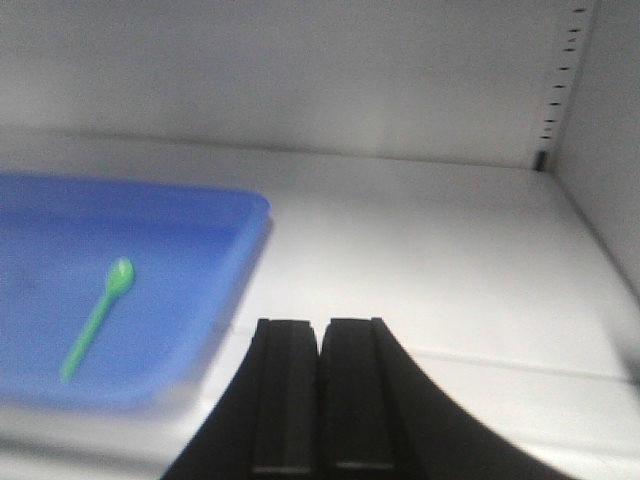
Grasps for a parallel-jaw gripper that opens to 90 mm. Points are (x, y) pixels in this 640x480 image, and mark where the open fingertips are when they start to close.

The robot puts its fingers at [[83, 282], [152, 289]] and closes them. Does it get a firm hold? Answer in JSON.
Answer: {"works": true}

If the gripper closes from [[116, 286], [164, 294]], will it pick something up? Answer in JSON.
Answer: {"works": false, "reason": "finger_hits_object"}

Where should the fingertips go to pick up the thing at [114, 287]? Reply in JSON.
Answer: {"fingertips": [[95, 281], [147, 282]]}

